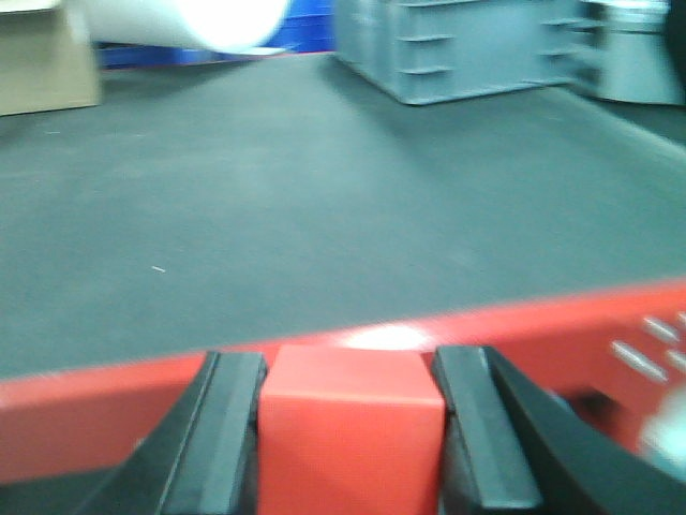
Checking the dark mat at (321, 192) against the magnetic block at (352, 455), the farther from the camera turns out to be the dark mat.
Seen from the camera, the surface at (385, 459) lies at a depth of 95 millimeters.
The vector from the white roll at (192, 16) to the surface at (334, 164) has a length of 715 millimeters.
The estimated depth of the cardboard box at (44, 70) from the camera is 1197 millimeters.
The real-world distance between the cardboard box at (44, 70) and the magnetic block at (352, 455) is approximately 1357 millimeters.
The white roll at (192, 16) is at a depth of 1345 millimeters.
